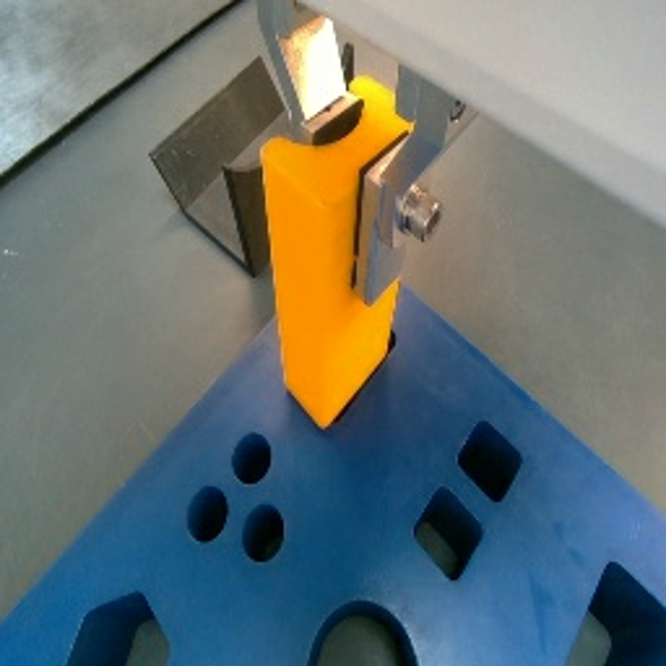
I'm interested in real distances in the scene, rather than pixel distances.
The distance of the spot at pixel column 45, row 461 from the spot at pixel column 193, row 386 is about 9 cm.
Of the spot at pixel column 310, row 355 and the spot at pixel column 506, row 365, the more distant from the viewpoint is the spot at pixel column 506, row 365.
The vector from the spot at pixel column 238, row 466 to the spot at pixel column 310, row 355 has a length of 6 cm.
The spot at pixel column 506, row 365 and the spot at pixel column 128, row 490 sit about 22 cm from each other.
